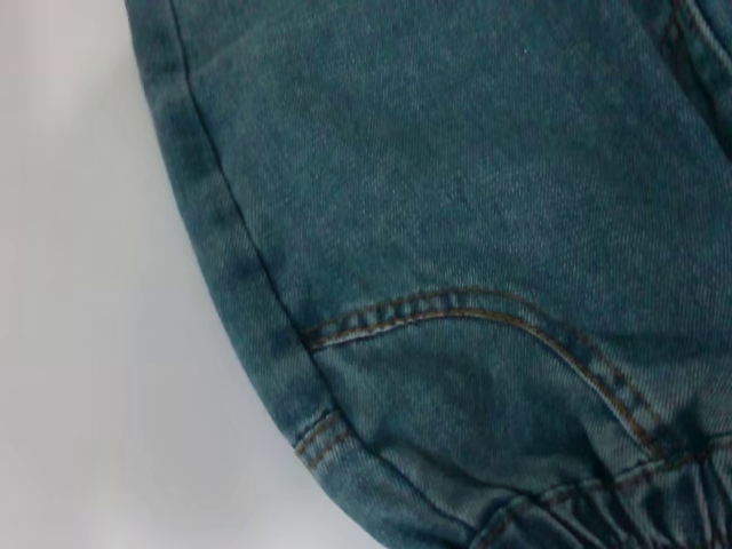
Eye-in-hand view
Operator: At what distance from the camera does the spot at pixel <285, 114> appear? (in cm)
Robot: Maybe 24.3 cm.
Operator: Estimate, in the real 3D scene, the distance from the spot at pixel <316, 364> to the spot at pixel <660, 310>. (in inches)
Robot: approx 4.3 in
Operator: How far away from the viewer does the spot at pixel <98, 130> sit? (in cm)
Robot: Approximately 25.9 cm.
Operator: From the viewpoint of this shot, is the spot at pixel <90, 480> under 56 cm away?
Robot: yes
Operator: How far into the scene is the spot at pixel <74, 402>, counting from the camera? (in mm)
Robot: The depth is 234 mm.
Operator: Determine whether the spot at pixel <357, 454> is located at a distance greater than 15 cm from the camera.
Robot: yes
